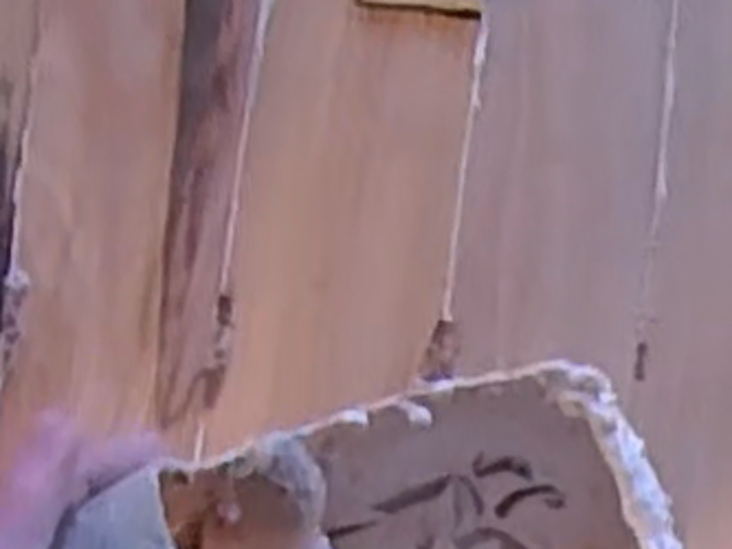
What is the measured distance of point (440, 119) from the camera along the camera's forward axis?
0.518 metres

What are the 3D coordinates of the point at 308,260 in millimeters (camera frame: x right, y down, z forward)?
(-20, -5, 520)

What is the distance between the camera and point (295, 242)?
1.712 ft

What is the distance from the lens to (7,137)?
1.805ft

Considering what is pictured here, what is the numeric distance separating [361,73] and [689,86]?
11.6 cm

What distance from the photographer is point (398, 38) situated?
523mm

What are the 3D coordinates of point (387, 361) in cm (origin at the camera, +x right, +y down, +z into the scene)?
(0.8, 3.0, 50.9)

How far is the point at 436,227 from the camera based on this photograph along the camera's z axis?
0.513 metres

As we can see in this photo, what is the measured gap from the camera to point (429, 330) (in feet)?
1.670

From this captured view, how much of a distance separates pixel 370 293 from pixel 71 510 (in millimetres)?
186

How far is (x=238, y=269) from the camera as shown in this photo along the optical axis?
0.526m

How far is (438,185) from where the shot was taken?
515 millimetres

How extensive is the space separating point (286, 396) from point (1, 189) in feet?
0.434

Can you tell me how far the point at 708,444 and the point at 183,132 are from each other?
0.708 ft

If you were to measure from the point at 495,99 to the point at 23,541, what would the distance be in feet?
0.838

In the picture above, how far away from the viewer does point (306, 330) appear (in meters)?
0.515

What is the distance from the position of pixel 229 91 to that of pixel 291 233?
5.7 centimetres

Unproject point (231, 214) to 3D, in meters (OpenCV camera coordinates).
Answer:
(-0.047, -0.022, 0.530)
